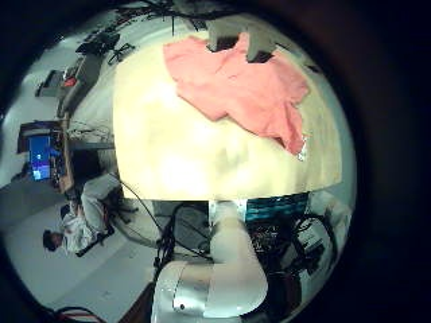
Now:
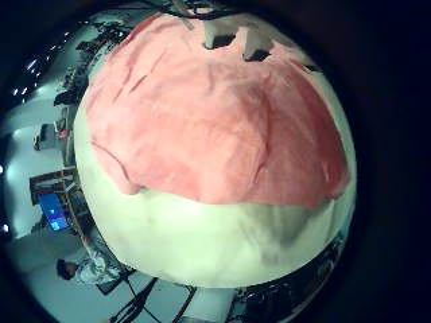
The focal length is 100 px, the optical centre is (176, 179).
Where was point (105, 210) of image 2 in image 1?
[156, 133]
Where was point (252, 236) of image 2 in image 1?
[260, 153]
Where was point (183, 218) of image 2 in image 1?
[234, 138]
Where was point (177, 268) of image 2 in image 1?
[213, 178]
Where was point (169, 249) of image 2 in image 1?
[216, 159]
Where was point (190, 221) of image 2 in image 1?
[236, 140]
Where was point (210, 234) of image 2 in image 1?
[244, 148]
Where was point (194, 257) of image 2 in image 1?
[231, 164]
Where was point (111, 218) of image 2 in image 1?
[161, 140]
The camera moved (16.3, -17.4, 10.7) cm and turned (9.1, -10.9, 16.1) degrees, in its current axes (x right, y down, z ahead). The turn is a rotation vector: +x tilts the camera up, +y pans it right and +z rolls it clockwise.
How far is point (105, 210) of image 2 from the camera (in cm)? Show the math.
Same point in image 1: (156, 133)
Lens distortion: too large to triangulate
Estimated depth ~ 24.0 cm
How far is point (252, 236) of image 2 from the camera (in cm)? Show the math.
Same point in image 1: (260, 153)
Lens distortion: too large to triangulate
Estimated depth ~ 8.8 cm
